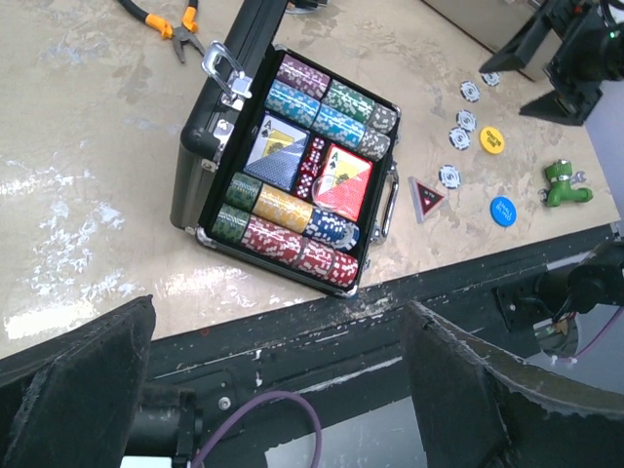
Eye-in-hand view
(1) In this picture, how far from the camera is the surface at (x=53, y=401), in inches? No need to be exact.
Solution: 3
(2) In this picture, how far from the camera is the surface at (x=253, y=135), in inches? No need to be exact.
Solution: 21
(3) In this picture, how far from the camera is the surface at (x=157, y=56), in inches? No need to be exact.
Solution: 21
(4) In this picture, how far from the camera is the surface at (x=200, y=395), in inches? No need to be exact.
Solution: 18
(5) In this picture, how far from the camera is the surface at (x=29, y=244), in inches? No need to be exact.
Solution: 17
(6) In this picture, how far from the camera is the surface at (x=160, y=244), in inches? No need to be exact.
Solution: 19
